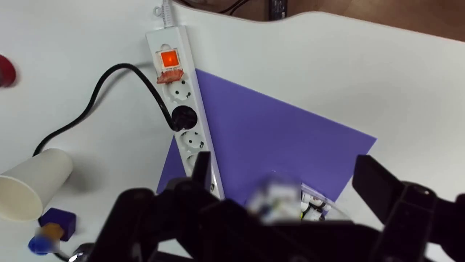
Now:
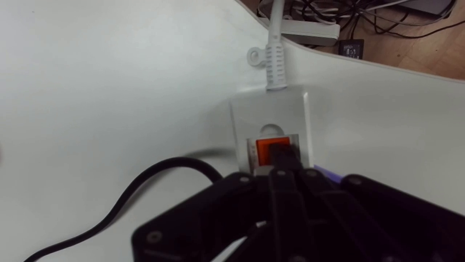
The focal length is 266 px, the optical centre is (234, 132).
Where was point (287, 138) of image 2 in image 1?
[174, 51]
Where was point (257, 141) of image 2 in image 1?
[161, 53]
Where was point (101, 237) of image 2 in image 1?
[87, 122]
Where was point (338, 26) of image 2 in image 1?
out of view
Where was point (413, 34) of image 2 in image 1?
out of view
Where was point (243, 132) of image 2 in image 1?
[152, 48]
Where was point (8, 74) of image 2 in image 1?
[19, 23]
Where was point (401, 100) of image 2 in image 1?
[231, 32]
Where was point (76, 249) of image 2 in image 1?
[73, 131]
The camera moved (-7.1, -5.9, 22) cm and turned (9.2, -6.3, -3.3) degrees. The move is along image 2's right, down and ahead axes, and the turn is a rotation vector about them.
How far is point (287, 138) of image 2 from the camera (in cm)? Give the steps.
Match in image 1: (174, 51)
Lens distortion: small
Corrected for the turn = (174, 51) rotated by (-9.2, 6.3, 3.3) degrees = (209, 95)
Disparity in x = 209 − 287 = -78 px
Pixels from centre = 209 − 234 = -25 px
Depth = (focal length × move right − pixels from centre × move ahead) ÷ disparity = (266 × (-7.1) − (-25) × 22) ÷ (-78) = (-1888.6 − (-550)) ÷ (-78) = -1338.6 ÷ (-78) = 17.2 cm
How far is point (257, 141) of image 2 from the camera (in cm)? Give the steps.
Match in image 1: (161, 53)
Lens distortion: small
Corrected for the turn = (161, 53) rotated by (-9.2, 6.3, 3.3) degrees = (197, 96)
Disparity in x = 197 − 257 = -60 px
Pixels from centre = 197 − 234 = -37 px
Depth = (focal length × move right − pixels from centre × move ahead) ÷ disparity = (266 × (-7.1) − (-37) × 22) ÷ (-60) = (-1888.6 − (-814)) ÷ (-60) = -1074.6 ÷ (-60) = 17.9 cm
